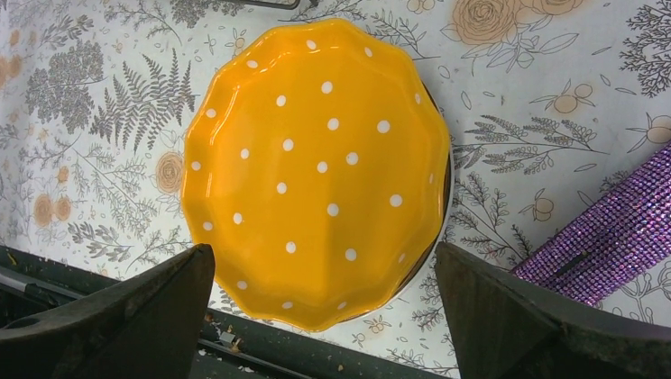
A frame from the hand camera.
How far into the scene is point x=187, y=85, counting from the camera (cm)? 36.1
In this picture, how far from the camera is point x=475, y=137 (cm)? 24.9
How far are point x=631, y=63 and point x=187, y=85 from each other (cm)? 33.3
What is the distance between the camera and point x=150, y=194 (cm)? 37.3
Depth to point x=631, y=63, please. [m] 0.217
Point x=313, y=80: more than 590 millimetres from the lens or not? no
